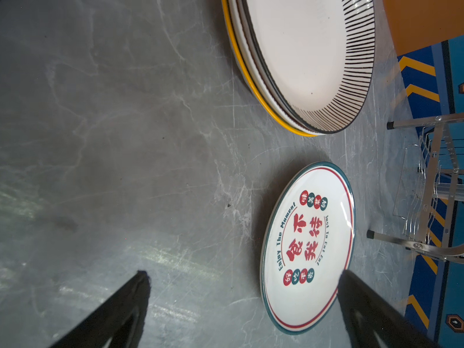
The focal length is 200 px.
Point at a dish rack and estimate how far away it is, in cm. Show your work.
Position in the image: (421, 233)
Edges: (448, 114), (448, 260)
Apparent size = 260 - 114 = 146 px
Real size: about 24.0 cm
Depth = focal length * real size / apparent size = 200 * 24.0 / 146 = 32.9 cm
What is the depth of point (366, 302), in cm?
7.7
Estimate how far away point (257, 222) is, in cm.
21.1
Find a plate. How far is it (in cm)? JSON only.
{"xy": [307, 247], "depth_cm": 25.6}
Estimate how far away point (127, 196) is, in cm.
13.6
